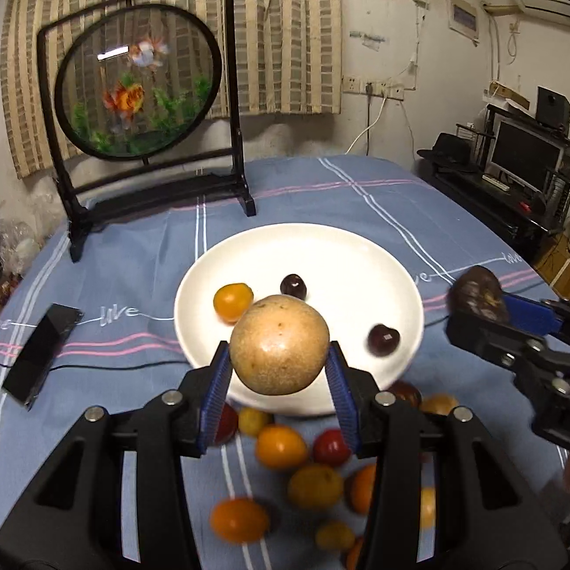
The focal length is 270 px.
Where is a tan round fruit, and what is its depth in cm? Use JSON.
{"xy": [278, 345], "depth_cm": 10.0}
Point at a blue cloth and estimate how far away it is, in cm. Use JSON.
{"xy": [125, 282], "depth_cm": 32.5}
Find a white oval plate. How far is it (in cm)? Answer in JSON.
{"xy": [359, 287], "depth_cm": 30.6}
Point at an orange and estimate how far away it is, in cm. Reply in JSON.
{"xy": [281, 448], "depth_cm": 16.0}
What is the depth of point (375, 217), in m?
0.424
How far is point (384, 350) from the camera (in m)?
0.225
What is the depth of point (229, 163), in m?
1.053
